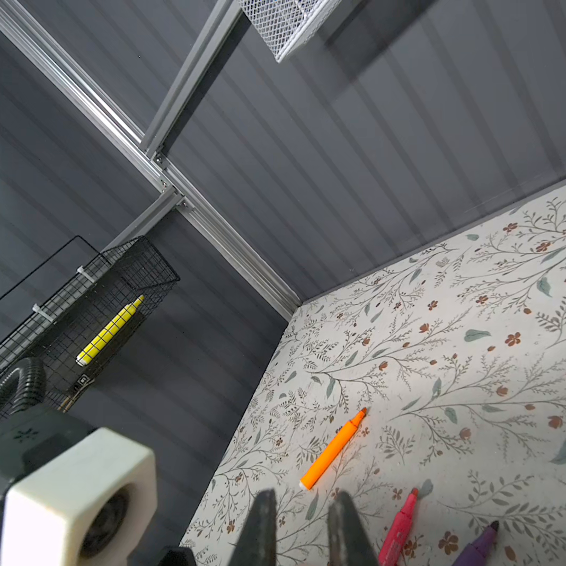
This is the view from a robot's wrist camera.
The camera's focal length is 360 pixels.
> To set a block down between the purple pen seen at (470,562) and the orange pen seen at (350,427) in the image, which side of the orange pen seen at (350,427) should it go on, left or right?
Right.
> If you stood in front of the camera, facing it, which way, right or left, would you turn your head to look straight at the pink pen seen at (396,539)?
Left.
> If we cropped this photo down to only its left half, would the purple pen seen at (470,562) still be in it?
No.
